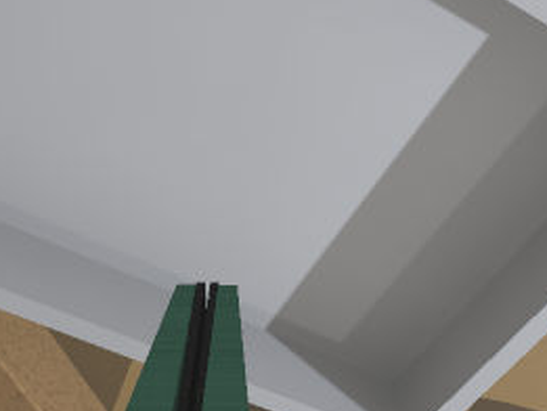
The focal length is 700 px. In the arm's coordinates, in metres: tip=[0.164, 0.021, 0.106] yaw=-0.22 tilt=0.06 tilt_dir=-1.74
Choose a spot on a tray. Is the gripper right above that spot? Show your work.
Tray: at (198, 82)
Going straight down, the gripper lands at: (234, 74)
Offset right in the image ≈ -0.010 m
Offset up in the image ≈ -0.002 m
Image right, in the arm's axes = (cos(yaw), sin(yaw)) = (cos(-0.22), sin(-0.22)) = (0.976, -0.218)
Image up, in the arm's axes = (-sin(yaw), cos(yaw)) = (0.218, 0.976)
Move = offset right × image right + offset up × image up = -0.010 × (0.976, -0.218) + (-0.002) × (0.218, 0.976) = (-0.010, 0.000) m
Target = tip + move = (0.164, 0.021) + (-0.010, 0.000) = (0.154, 0.021) m
Distance to move = √((-0.010)² + 0.000²) = 0.010 m
Lined up (within 0.02 m)? 0.010 < 0.02, so yes
